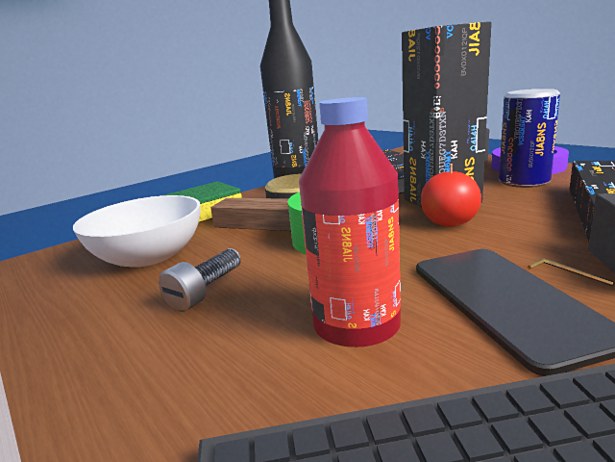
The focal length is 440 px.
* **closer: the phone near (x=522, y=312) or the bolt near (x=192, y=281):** the phone
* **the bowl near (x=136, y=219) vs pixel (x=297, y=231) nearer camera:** pixel (x=297, y=231)
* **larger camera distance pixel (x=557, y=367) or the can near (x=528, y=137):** the can near (x=528, y=137)
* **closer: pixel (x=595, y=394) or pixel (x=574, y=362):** pixel (x=595, y=394)
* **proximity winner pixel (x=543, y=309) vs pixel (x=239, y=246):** pixel (x=543, y=309)
